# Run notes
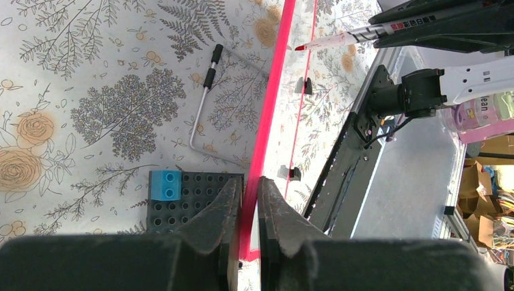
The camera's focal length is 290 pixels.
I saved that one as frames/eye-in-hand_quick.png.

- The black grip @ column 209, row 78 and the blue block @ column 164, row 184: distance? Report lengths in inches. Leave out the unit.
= 6.0
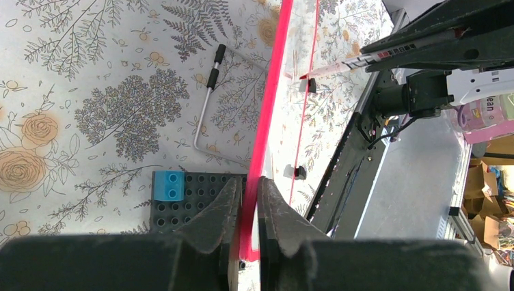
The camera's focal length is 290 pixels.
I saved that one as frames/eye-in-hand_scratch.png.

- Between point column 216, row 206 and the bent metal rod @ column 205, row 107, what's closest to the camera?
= point column 216, row 206
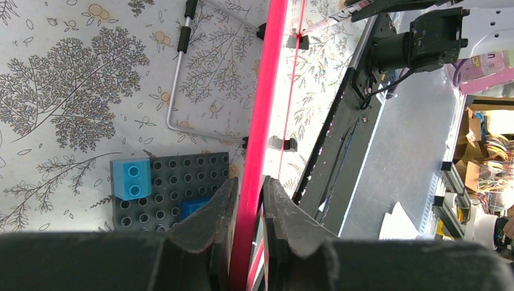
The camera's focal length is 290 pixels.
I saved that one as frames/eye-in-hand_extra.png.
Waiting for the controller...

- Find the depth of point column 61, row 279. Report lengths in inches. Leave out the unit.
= 1.2
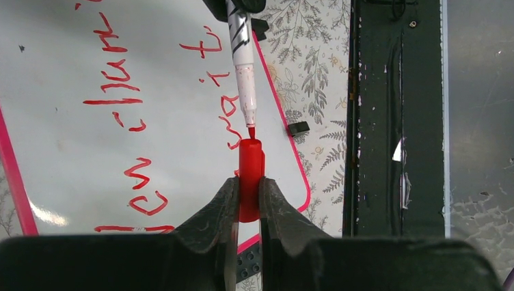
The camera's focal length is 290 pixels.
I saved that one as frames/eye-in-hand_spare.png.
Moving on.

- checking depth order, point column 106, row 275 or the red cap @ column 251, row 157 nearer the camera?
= point column 106, row 275
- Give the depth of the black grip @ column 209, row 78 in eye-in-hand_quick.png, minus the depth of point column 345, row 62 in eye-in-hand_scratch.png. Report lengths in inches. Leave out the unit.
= 5.4
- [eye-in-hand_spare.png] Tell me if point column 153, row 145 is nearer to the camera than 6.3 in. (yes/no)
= no
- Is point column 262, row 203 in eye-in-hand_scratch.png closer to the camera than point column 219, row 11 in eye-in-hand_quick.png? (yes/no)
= yes
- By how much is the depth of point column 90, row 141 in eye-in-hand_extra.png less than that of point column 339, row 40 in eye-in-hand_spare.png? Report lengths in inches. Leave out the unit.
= 6.3
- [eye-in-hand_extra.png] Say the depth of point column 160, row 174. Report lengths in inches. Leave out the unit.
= 11.3
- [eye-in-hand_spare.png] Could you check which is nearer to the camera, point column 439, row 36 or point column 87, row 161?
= point column 87, row 161
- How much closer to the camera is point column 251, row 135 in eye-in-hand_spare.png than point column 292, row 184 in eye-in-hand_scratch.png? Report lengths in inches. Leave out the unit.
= 12.7
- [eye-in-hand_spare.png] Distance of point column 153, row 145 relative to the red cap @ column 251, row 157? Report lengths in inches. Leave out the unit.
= 4.8
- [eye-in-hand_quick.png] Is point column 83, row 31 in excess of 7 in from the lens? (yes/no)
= yes
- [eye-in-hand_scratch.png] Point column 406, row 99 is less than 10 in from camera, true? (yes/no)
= no
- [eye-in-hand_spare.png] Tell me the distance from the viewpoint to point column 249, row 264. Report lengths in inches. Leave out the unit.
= 14.6
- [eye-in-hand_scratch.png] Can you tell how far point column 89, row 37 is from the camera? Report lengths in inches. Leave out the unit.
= 11.9
